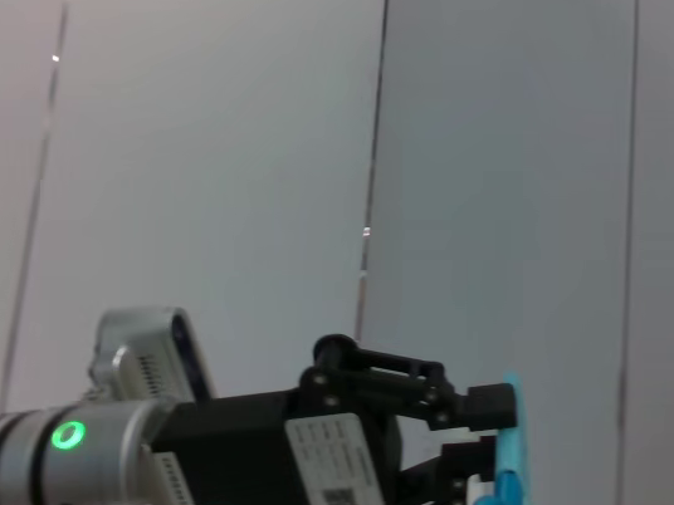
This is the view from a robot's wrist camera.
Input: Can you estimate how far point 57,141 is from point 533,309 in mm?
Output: 509
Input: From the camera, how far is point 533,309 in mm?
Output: 737
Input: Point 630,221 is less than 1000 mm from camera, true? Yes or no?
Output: Yes.
